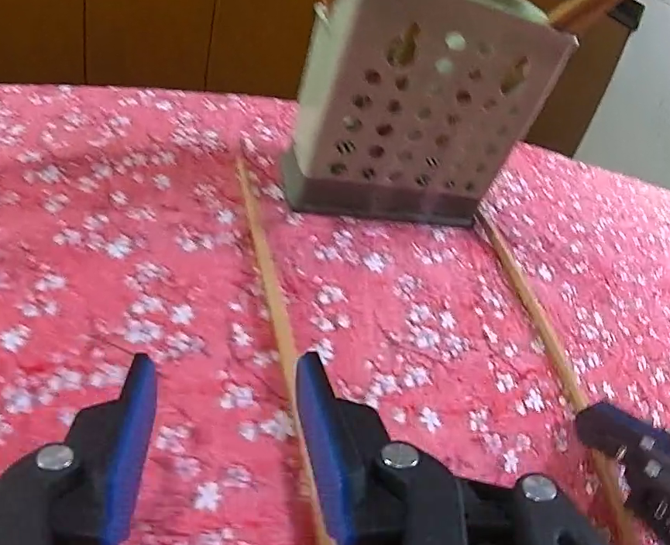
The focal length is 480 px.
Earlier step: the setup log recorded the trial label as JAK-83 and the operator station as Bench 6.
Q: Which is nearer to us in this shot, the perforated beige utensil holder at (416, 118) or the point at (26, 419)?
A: the point at (26, 419)
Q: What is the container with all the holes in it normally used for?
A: It is normally used for holding chopsticks, spoons and other utensils upright.
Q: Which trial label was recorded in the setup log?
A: The recorded trial label was JAK-83.
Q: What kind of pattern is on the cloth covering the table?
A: The cloth is pink with small white blossoms scattered across it.
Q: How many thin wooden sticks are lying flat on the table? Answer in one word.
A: Two
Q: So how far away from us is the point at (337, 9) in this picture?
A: roughly 19.7 cm
